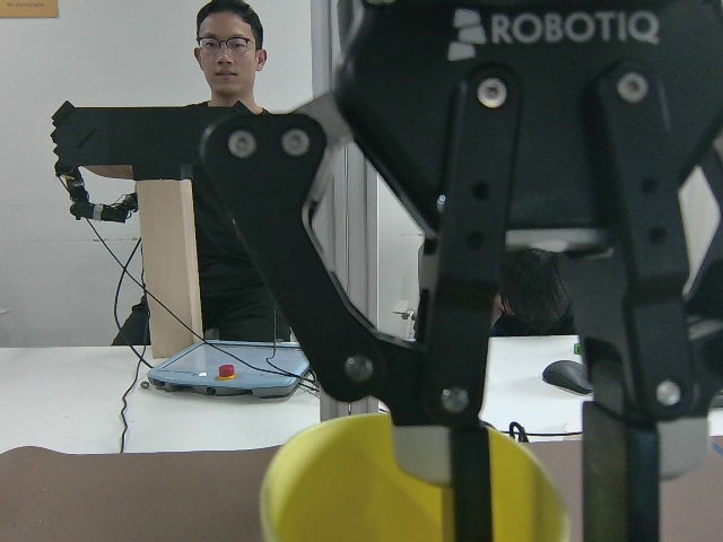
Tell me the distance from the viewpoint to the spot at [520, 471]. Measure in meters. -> Approximately 0.134 meters.
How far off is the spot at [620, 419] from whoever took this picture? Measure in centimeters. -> It's roughly 11.3 centimeters from the lens.
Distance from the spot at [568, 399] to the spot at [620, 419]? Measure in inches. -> 35.6 inches or so.
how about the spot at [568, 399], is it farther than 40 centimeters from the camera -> yes
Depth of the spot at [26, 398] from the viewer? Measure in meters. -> Roughly 0.971 meters.
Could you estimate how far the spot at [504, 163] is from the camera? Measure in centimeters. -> I'd estimate 10.1 centimeters.
